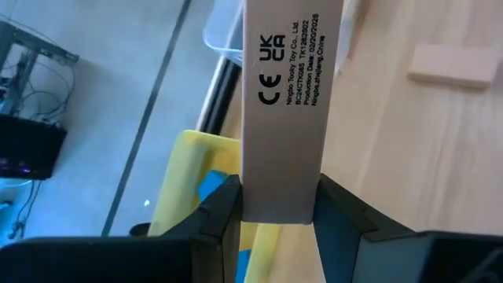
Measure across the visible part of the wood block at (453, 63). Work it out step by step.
Physical span ≈ 3.3 cm
Endpoints: (452, 84), (455, 47)
Apparent span = √((455 − 452)² + (84 − 47)²) = 37 px
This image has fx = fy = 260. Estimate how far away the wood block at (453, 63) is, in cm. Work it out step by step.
Depth = focal length × physical span / apparent span = 260 × 3.3 / 37 = 23.2 cm
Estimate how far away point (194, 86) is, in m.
1.563
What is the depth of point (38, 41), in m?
2.136
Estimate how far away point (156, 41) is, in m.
1.858
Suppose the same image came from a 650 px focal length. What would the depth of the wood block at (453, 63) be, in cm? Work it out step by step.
Depth = focal length × physical span / apparent span = 650 × 3.3 / 37 = 58.0 cm
